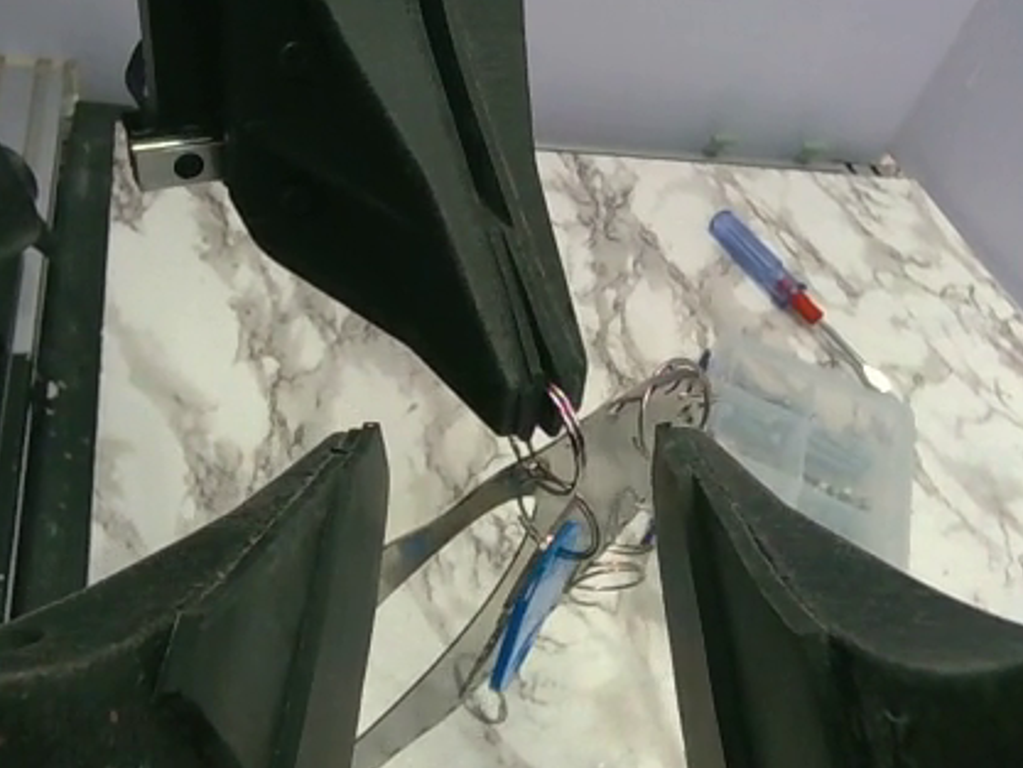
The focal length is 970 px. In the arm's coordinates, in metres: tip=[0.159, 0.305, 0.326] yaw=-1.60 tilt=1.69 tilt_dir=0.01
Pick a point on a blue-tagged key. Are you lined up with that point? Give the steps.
Blue-tagged key: pixel (543, 595)
Where the gripper would land, going straight down: below the picture
Error right in the picture ≈ 0.017 m
Error up in the picture ≈ 0.003 m
Picture right, in the arm's axes = (cos(yaw), sin(yaw)) = (cos(-1.60), sin(-1.60)) = (-0.029, -1.000)
Picture up, in the arm's axes = (-sin(yaw), cos(yaw)) = (1.000, -0.029)
Move = error right × picture right + error up × picture up = 0.017 × (-0.029, -1.000) + 0.003 × (1.000, -0.029) = (0.003, -0.017) m
Target = tip + move = (0.159, 0.305) + (0.003, -0.017) = (0.162, 0.288) m
Distance to move = √(0.003² + (-0.017)²) = 0.017 m
Lined up (within 0.02 m)? 0.017 < 0.02, so yes
